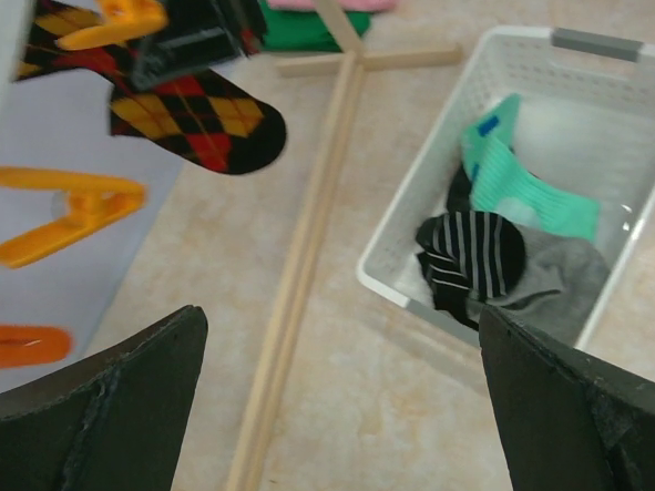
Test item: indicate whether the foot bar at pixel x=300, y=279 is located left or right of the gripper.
Left.
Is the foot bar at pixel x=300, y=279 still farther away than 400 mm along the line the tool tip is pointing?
No.
